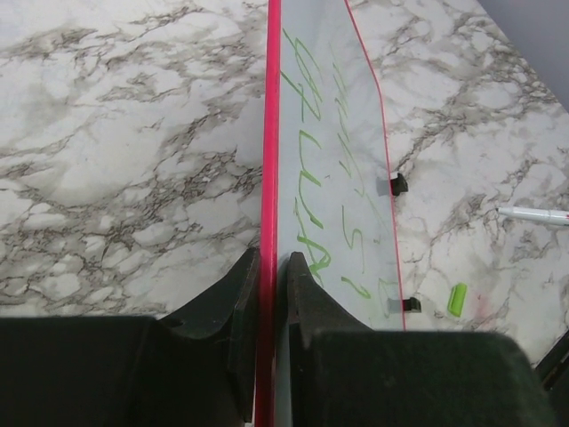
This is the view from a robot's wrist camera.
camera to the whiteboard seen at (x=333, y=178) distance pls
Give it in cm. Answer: 22.6 cm
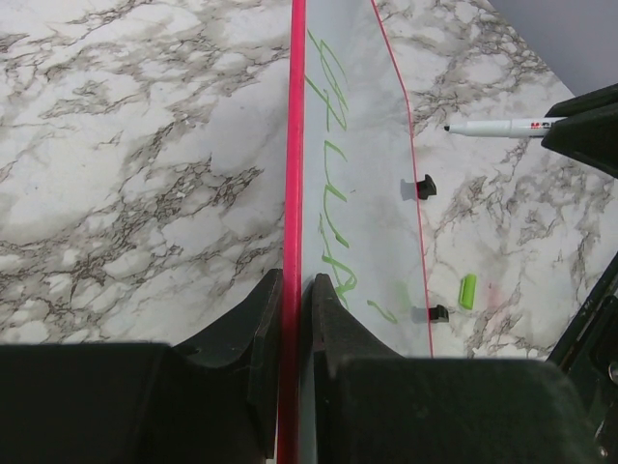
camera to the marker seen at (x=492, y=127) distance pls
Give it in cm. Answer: 18.8 cm
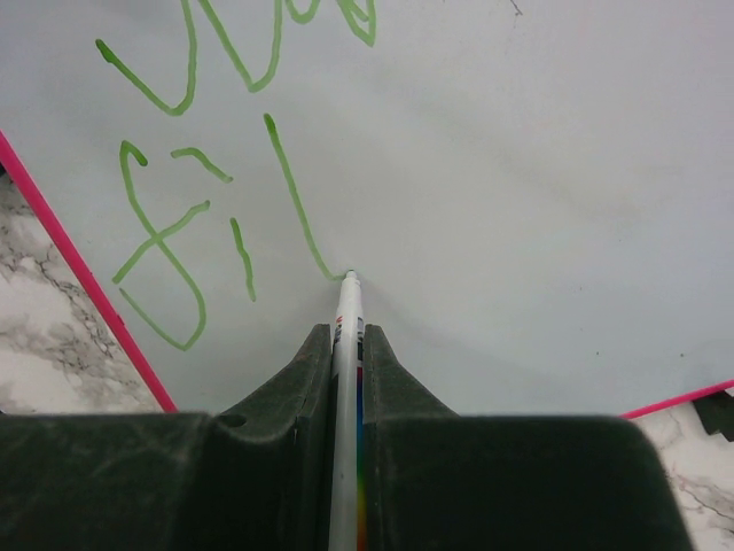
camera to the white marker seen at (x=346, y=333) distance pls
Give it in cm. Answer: 13.6 cm
